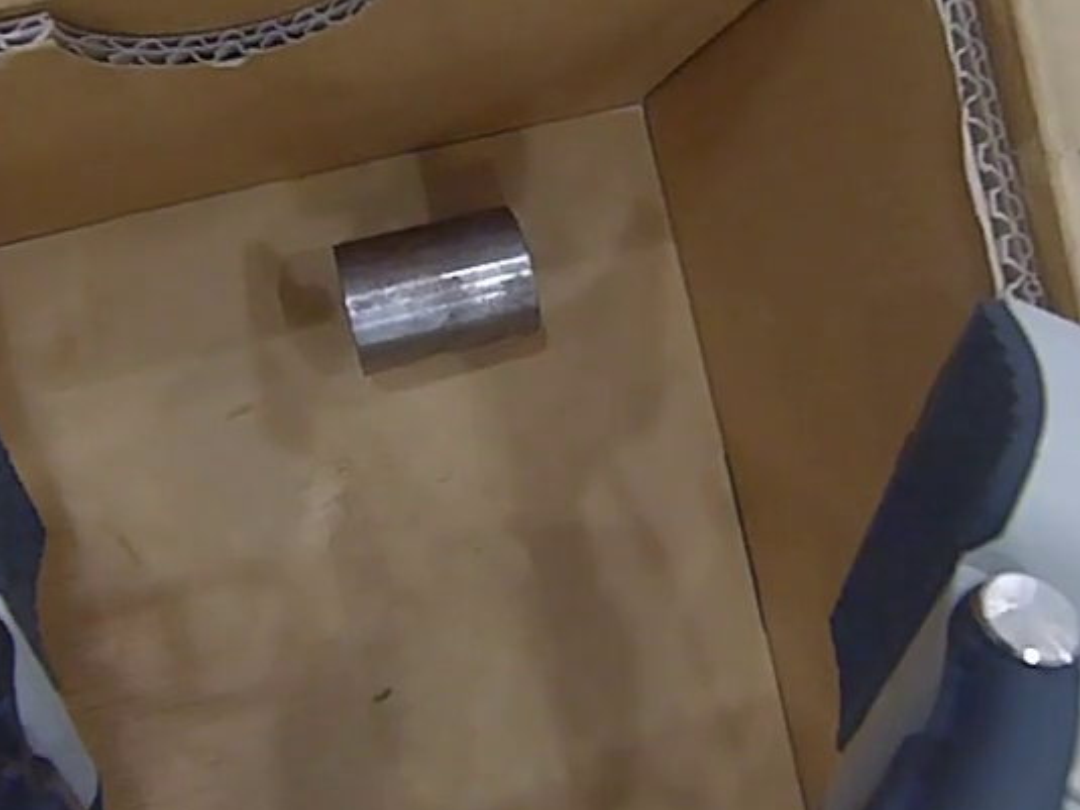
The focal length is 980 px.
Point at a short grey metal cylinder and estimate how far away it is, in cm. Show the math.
Position in the image: (441, 293)
Endpoints: (341, 310), (533, 269)
Size in pixels = √((533 - 341)² + (310 - 269)²) = 196 px
True size ≈ 5.2 cm
Distance = focal length × true size / size in pixels = 980 × 5.2 / 196 = 26.0 cm
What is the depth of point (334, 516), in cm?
28.9
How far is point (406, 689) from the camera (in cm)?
29.1
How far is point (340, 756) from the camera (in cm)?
28.8
